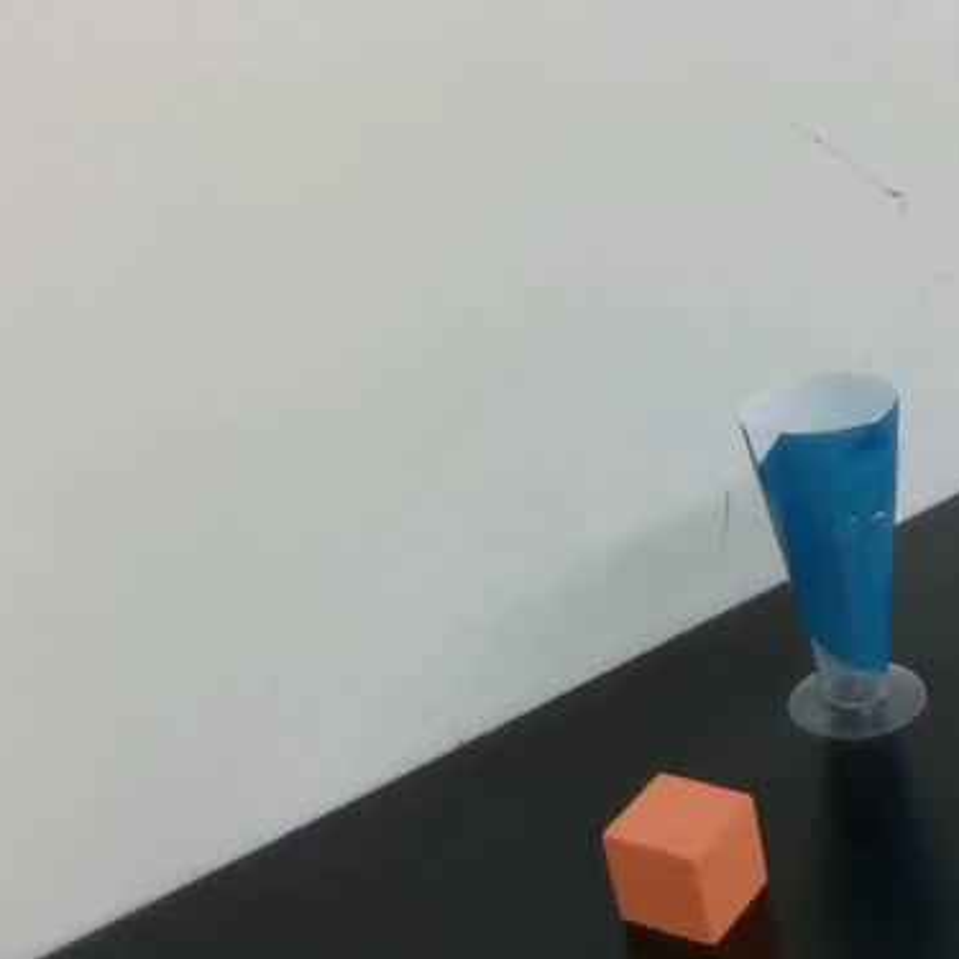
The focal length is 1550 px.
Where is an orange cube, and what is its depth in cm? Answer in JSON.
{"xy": [681, 850], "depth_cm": 50.6}
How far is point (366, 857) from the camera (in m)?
0.61
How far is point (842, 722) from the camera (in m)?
0.62
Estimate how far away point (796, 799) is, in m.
0.58
